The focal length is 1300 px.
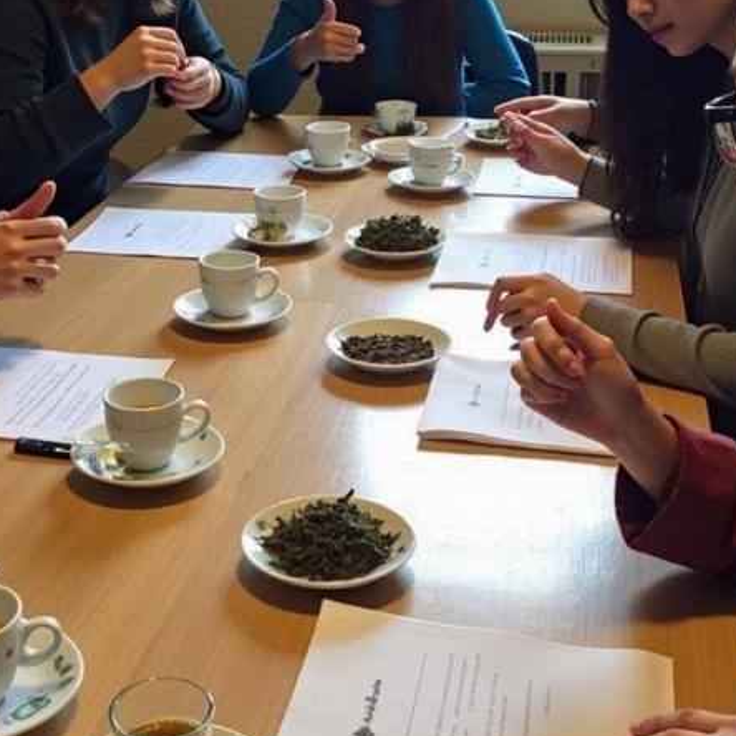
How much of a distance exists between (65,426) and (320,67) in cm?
165

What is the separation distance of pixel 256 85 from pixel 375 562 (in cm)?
176

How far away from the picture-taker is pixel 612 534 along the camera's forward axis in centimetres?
117

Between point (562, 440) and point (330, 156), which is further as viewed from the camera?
point (330, 156)

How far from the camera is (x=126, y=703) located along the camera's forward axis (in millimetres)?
839

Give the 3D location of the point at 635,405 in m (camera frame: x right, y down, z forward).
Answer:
(0.24, 0.03, 1.16)

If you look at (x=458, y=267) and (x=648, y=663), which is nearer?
(x=648, y=663)

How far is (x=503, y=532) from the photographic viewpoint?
1.17 meters

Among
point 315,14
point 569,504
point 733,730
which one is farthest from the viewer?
point 315,14

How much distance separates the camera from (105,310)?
1664 millimetres

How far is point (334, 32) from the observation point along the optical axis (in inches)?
102

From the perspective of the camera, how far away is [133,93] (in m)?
2.57

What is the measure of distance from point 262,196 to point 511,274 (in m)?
0.39

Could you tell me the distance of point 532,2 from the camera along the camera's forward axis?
3386mm

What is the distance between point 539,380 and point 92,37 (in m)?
1.57

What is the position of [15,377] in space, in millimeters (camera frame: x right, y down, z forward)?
(-399, 10, 1464)

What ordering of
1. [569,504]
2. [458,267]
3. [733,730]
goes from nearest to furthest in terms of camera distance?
[733,730], [569,504], [458,267]

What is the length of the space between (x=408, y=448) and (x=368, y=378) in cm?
17

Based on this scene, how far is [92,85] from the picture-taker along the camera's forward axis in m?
2.05

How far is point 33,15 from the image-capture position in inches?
88.6

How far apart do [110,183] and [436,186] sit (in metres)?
0.87

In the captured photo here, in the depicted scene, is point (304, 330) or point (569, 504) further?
point (304, 330)

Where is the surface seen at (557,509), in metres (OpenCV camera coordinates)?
(0.17, 0.13, 1.21)
